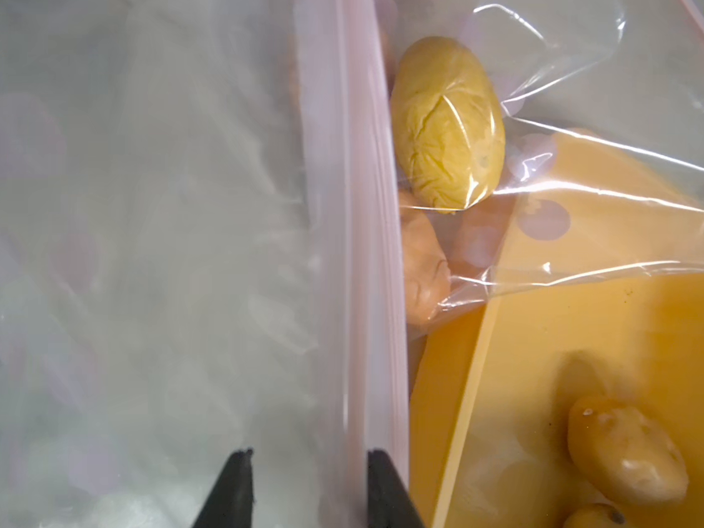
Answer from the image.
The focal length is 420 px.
Depth reading at the spot at (425, 468), in cm?
Answer:
25 centimetres
Depth reading at the yellow plastic tray at (637, 328), in cm?
Answer:
42 centimetres
Say the depth of the spot at (145, 168). [cm]
Answer:
23 centimetres
how far away is the spot at (106, 127) from the camera in this shot
[cm]
Answer:
22 centimetres
What is the depth value of the spot at (109, 281), in cm?
Answer:
22 centimetres
